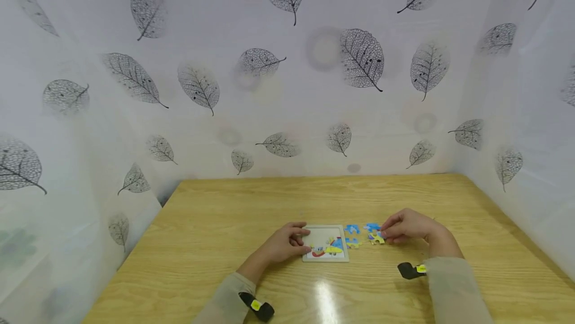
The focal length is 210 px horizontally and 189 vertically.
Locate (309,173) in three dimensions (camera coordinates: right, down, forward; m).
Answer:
(0.074, 0.045, 0.743)

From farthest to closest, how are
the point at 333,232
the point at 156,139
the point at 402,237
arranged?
the point at 156,139
the point at 333,232
the point at 402,237

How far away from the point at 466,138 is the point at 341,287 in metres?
0.607

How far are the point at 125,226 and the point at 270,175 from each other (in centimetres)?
43.6

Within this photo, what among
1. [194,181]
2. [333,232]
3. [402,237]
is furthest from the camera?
[194,181]

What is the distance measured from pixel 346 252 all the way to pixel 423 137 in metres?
0.435

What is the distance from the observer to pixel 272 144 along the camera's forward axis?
26.78 inches

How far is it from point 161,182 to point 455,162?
0.979 metres

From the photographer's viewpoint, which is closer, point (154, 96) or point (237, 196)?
point (154, 96)

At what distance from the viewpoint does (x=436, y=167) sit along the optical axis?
70.6 centimetres

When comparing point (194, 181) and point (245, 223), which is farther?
point (194, 181)

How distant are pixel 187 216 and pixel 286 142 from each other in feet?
1.283

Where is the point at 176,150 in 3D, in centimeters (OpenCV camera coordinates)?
(-37.3, -4.2, 70.7)

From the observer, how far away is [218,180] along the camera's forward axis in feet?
2.528

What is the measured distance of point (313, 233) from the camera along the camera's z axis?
1.856ft

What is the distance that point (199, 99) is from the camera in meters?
0.590

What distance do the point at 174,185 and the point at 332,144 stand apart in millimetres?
576

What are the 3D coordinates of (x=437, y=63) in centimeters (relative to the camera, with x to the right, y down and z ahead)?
(36.4, -26.6, 51.8)

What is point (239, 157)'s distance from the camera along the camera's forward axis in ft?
2.354

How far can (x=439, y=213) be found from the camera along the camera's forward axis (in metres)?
0.569

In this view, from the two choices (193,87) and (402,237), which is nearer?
(402,237)

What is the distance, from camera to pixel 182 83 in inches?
21.93

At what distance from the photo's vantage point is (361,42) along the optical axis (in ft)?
1.587
